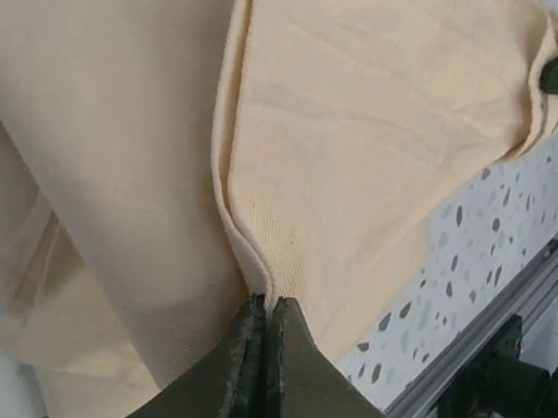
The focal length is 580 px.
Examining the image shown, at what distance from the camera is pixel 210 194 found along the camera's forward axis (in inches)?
6.44

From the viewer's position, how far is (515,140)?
290mm

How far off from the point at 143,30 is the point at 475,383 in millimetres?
552

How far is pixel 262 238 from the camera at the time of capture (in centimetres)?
16.8

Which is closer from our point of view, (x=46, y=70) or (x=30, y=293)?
(x=46, y=70)

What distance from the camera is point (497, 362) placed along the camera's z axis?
0.624 meters

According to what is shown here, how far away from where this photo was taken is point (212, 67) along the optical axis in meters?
0.185

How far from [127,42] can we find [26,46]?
2.8cm

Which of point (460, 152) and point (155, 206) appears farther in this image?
point (460, 152)

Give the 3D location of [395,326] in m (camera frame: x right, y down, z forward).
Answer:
(0.096, 0.096, 0.472)

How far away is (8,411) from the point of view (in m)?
0.235

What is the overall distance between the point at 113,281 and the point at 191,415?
8.3 centimetres

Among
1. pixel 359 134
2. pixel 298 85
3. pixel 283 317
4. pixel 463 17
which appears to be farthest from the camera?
pixel 463 17

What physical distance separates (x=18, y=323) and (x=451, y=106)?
20.1 centimetres

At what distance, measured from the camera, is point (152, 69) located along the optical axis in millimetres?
175

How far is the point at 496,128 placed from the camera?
0.928 ft

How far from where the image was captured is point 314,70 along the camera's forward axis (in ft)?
0.682

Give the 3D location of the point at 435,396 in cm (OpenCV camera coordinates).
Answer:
(15.4, 18.5, 56.4)

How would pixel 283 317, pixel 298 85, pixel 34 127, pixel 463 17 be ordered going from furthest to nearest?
1. pixel 463 17
2. pixel 298 85
3. pixel 34 127
4. pixel 283 317

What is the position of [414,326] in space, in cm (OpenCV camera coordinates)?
(11.8, 10.2, 50.0)

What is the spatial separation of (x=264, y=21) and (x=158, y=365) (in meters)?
0.113

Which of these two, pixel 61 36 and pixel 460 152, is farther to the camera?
pixel 460 152

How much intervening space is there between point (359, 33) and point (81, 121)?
117mm
